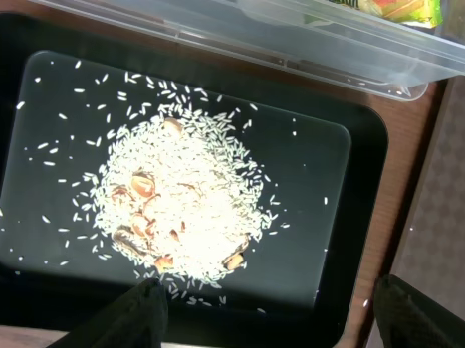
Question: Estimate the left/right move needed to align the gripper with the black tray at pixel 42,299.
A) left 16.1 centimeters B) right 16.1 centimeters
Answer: A

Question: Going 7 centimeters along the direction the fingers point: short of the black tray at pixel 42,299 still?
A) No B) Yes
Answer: B

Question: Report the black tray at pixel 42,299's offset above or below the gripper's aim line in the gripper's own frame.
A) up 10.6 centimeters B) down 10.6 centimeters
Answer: B

